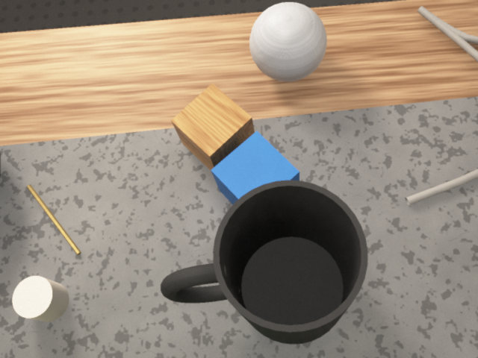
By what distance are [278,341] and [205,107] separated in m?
0.163

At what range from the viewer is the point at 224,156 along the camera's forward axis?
354 mm

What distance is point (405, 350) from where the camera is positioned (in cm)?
31.7

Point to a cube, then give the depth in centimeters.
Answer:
[213,126], 34.3 centimeters

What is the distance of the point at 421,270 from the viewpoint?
33.3 centimetres

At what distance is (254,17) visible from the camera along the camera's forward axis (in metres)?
0.421

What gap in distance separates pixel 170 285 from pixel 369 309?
140 mm

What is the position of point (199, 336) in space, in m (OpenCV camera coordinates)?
(-0.026, 0.104, 0.334)

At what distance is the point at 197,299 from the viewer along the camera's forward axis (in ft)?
1.008

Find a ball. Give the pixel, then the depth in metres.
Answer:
(287, 42), 0.348 metres

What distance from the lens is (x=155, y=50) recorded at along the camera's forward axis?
42.0cm

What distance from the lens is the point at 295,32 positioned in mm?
347

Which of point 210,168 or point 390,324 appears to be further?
point 210,168

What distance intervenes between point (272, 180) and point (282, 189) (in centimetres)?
6.8

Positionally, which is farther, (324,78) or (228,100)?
(324,78)

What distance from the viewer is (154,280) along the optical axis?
350 mm

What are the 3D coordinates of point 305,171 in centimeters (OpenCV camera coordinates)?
(4.8, -0.5, 36.6)

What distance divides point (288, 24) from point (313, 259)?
6.31 inches

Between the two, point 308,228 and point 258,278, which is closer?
point 308,228
